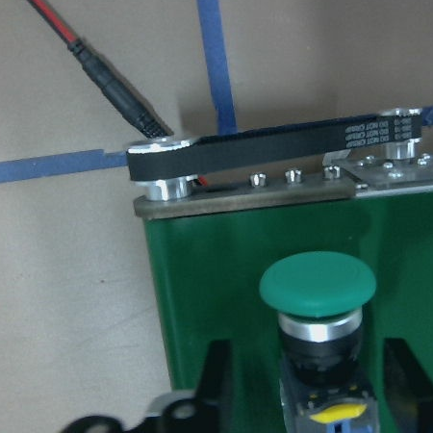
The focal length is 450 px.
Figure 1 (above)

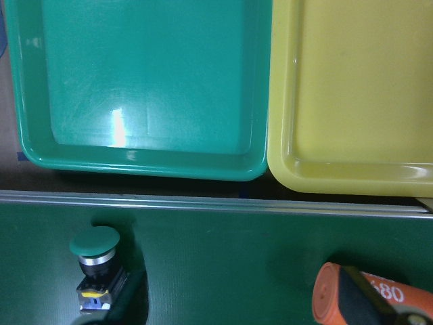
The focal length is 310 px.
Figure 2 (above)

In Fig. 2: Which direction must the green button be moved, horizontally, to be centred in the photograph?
right
